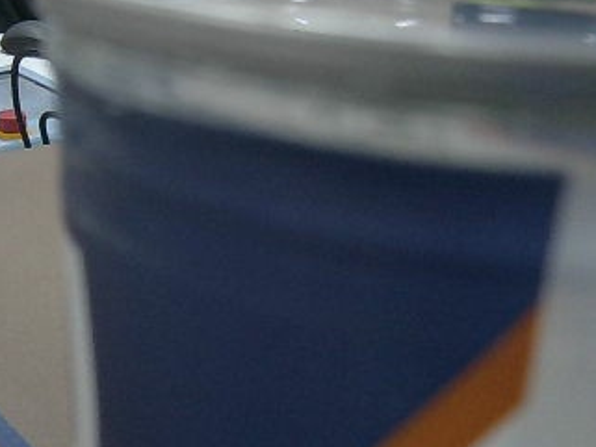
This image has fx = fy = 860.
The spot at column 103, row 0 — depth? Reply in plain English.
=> 0.194m from the camera.
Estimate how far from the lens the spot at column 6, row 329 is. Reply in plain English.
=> 0.400m.
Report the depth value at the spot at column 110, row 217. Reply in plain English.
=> Depth: 0.185m.
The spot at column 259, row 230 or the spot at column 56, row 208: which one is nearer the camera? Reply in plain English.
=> Closer: the spot at column 259, row 230
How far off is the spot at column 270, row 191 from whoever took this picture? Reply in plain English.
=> I'd say 0.151m.
